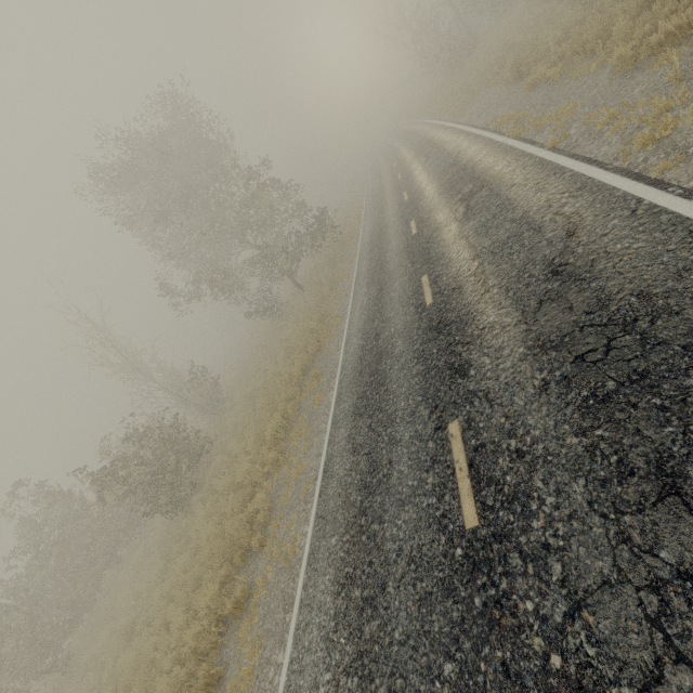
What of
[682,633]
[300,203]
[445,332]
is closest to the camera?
[682,633]

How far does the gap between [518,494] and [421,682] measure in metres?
2.00

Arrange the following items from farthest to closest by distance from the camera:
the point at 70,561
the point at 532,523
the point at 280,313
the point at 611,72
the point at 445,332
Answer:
the point at 280,313 → the point at 70,561 → the point at 611,72 → the point at 445,332 → the point at 532,523

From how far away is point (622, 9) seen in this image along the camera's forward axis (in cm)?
921

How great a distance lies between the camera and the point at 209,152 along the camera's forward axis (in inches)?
794

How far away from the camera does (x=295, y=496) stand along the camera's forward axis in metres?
8.27

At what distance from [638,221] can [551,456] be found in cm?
342

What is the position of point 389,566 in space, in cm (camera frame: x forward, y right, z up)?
(442, 55, -281)

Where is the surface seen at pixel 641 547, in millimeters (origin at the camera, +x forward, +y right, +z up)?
(2615, 2227, -1516)

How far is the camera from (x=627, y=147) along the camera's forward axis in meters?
5.87

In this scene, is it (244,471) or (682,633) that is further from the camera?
(244,471)

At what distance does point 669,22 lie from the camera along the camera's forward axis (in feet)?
20.7

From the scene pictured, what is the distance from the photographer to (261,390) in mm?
16891

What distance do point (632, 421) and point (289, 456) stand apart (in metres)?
8.43

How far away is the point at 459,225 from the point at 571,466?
7.23m

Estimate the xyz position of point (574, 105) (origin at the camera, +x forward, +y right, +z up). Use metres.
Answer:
(8.37, 5.50, 5.82)

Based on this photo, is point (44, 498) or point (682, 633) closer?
point (682, 633)

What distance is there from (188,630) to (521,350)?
8.39 m

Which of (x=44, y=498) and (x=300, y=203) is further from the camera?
(x=300, y=203)

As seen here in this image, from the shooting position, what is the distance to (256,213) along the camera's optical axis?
20.9 metres

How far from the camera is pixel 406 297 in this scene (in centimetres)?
913

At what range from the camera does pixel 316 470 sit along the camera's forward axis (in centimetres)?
807
